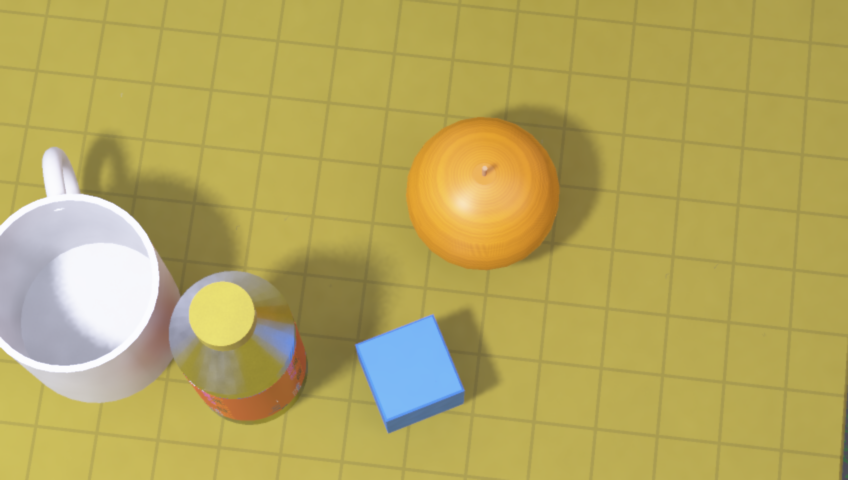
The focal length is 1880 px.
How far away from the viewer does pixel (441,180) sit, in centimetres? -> 94.5 centimetres.
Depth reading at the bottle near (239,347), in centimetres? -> 87.0 centimetres.
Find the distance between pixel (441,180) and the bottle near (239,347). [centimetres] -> 14.4 centimetres.
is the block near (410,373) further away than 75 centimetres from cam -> Yes.
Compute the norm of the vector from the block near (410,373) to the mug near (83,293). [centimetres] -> 18.6 centimetres.
